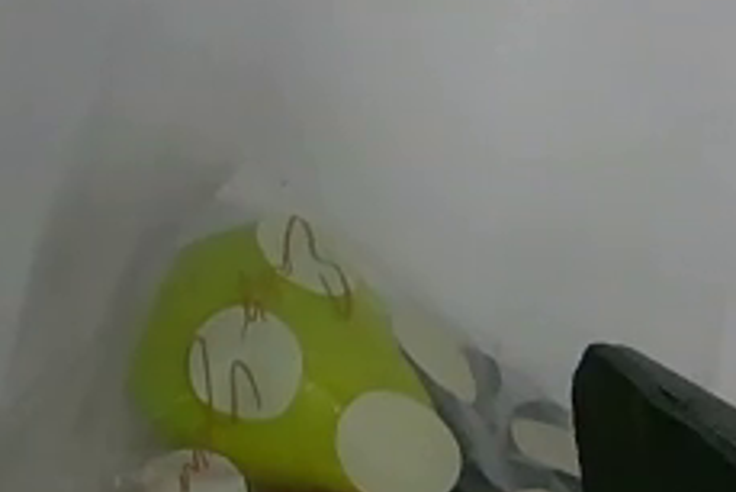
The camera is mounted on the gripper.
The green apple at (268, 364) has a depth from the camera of 30.3 cm.
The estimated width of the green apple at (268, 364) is 7.7 cm.
